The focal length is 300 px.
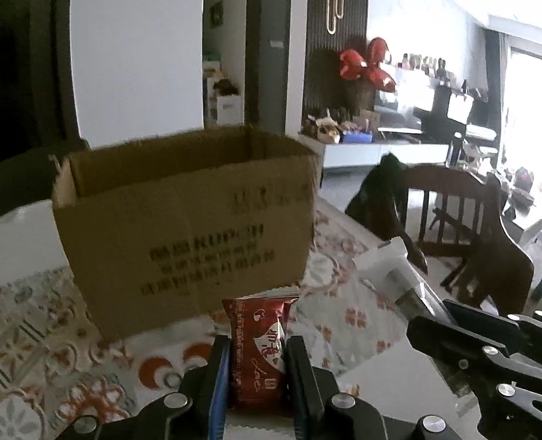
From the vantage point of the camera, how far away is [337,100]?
2.581 meters

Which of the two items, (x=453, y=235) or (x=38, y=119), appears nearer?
(x=453, y=235)

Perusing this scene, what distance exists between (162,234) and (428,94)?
373.5 centimetres

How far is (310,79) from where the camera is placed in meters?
2.374

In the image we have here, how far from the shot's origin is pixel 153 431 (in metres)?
0.056

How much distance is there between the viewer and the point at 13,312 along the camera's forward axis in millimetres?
257

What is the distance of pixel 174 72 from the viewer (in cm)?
121.9

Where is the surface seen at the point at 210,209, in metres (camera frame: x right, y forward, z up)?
(-0.047, 0.232, 0.009)

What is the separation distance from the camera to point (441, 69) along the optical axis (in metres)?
2.902

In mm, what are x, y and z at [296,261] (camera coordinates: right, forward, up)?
(26, 315, -44)

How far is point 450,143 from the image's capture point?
10.171ft

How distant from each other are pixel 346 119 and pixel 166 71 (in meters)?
1.787

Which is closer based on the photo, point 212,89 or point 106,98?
point 106,98

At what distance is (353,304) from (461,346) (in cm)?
21.0

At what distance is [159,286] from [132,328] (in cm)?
5.5

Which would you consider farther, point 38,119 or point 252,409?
point 38,119

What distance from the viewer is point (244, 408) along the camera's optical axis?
0.311ft

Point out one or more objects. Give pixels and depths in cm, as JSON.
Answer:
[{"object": "open cardboard box", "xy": [189, 229], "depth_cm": 23.1}, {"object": "red snack packet", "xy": [260, 352], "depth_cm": 10.5}]
